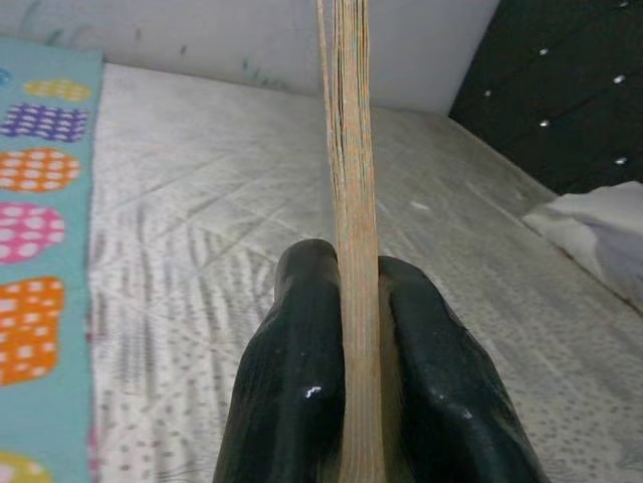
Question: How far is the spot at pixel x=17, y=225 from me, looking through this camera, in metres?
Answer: It's roughly 0.527 m from the lens.

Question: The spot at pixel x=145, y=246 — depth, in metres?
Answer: Roughly 0.565 m from the viewpoint.

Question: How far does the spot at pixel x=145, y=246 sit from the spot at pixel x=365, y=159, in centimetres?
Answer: I get 54.3 cm.

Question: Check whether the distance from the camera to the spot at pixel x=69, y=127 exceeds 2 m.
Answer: no

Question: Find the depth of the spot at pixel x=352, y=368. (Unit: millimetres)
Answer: 70 mm.

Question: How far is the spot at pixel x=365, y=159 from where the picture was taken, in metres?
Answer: I'd say 0.087 m.

